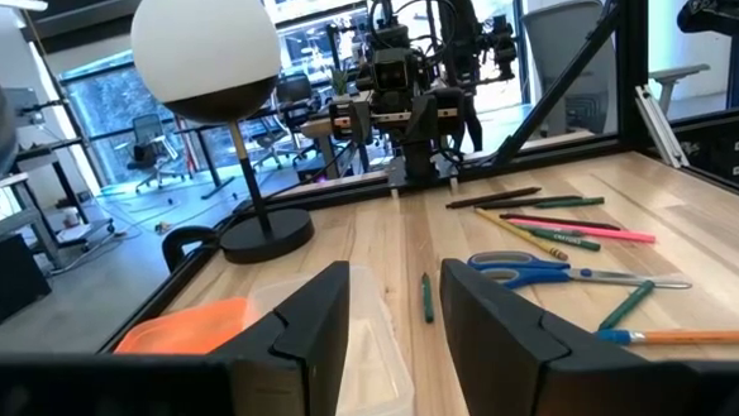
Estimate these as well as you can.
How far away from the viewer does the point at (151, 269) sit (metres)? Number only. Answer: 3.07
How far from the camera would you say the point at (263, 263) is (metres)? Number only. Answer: 0.60
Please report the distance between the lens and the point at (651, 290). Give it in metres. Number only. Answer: 0.37
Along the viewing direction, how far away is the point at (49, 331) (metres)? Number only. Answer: 2.48
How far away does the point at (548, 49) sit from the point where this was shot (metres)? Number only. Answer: 1.63
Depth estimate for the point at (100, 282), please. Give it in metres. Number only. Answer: 3.05
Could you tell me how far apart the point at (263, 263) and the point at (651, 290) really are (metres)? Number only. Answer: 0.47
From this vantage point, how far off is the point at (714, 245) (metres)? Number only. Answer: 0.41
